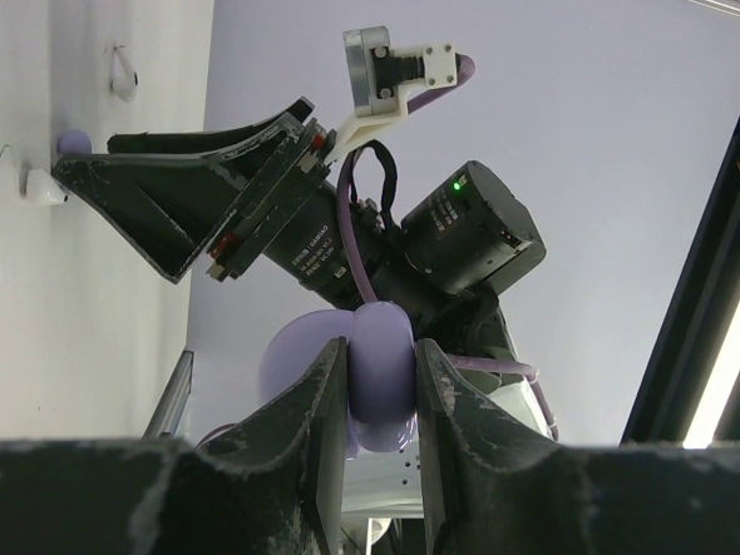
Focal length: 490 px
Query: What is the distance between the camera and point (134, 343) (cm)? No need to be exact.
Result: 45 centimeters
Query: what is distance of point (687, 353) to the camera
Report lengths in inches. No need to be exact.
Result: 86 inches
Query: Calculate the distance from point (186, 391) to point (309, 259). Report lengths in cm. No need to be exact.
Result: 60 centimeters
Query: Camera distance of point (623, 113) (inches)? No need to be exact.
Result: 33 inches
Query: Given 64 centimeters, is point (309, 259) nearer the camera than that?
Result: yes
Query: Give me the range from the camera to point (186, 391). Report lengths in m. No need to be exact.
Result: 0.78 meters
